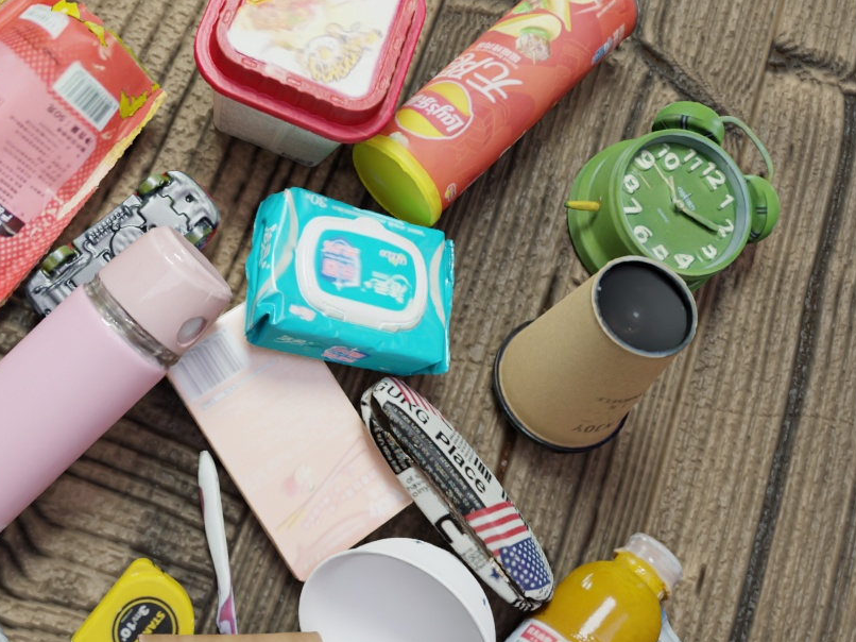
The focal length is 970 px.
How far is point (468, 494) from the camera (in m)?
0.56
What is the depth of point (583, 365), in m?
0.54
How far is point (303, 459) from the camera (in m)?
0.57
